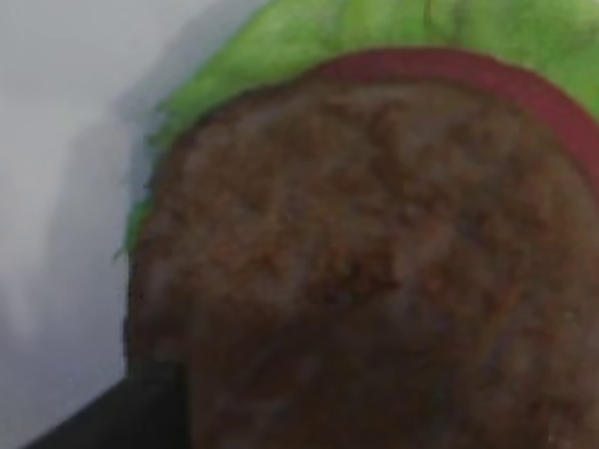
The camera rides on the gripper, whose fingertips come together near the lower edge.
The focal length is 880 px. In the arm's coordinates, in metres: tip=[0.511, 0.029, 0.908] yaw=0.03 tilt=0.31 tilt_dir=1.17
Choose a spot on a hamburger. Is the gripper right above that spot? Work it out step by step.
Hamburger: pixel (406, 310)
Spot straight below the gripper: (382, 378)
Offset right in the image ≈ 0.004 m
Offset up in the image ≈ 0.011 m
Image right, in the arm's axes = (cos(yaw), sin(yaw)) = (cos(0.03), sin(0.03)) = (1.000, 0.030)
Image up, in the arm's axes = (-sin(yaw), cos(yaw)) = (-0.030, 1.000)
Move = offset right × image right + offset up × image up = 0.004 × (1.000, 0.030) + 0.011 × (-0.030, 1.000) = (0.004, 0.011) m
Target = tip + move = (0.511, 0.029) + (0.004, 0.011) = (0.515, 0.040) m
Distance to move = √(0.004² + 0.011²) = 0.012 m
Lined up (within 0.02 m)? 0.012 < 0.02, so yes
